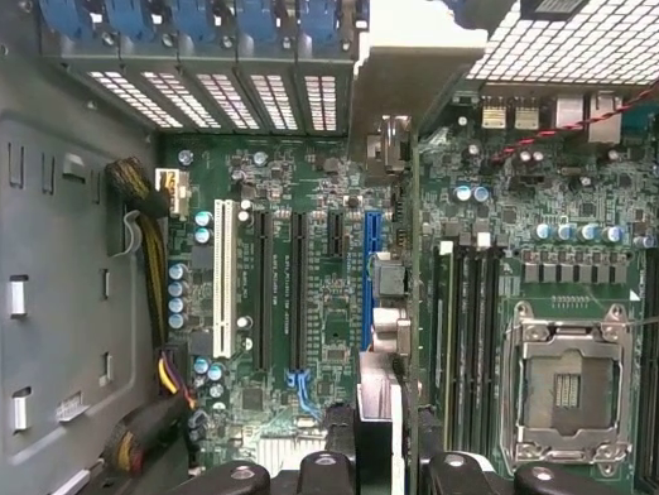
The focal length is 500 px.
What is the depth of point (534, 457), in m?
0.29
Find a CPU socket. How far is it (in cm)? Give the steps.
Location: (567, 374)
Edge pixels: (501, 387), (630, 390)
Size in the image = √((630 - 501)² + (390 - 387)²) = 129 px
True size ≈ 7.7 cm
Depth = focal length × true size / size in the image = 500 × 7.7 / 129 = 29.8 cm
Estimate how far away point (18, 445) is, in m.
0.16
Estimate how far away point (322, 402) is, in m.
0.28
